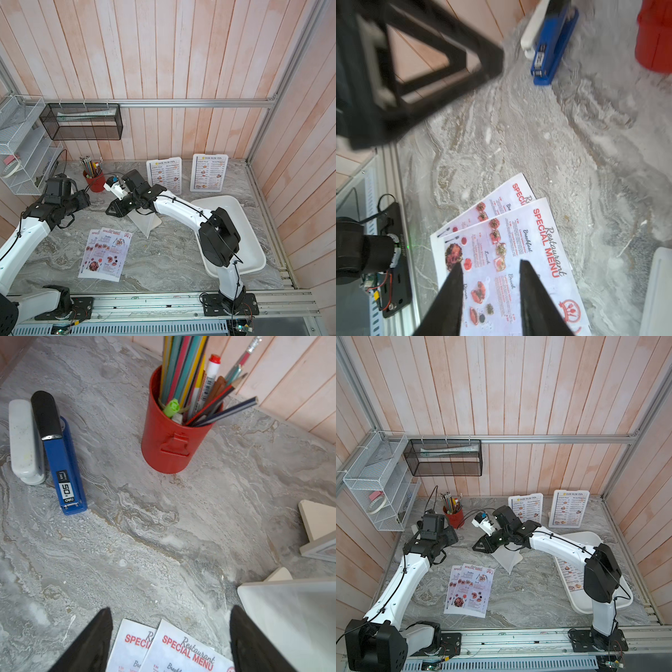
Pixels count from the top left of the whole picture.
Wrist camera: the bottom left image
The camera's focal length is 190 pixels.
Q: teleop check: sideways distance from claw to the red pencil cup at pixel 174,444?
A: right: 5 millimetres
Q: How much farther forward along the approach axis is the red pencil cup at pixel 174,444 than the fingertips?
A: 189 millimetres
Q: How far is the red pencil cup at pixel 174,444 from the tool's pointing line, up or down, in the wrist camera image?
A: up: 47 millimetres
